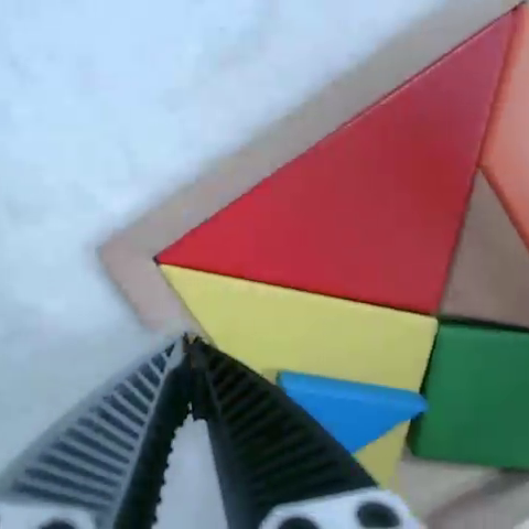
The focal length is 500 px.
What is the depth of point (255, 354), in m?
0.116
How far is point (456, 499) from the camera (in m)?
0.127
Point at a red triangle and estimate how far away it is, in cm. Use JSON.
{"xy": [351, 209], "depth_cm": 10.9}
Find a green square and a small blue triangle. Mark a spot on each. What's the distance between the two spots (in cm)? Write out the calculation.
Green square: at (495, 392), depth ≈ 11.6 cm
Small blue triangle: at (351, 401), depth ≈ 11.5 cm
Gap across the image ≈ 3.3 cm
Depth gap = 11.6 - 11.5 = 0.1 cm
Total distance = √(gap across the image² + depth gap²) = √(3.3² + 0.1²) = 3.3 cm
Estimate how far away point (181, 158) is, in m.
0.111
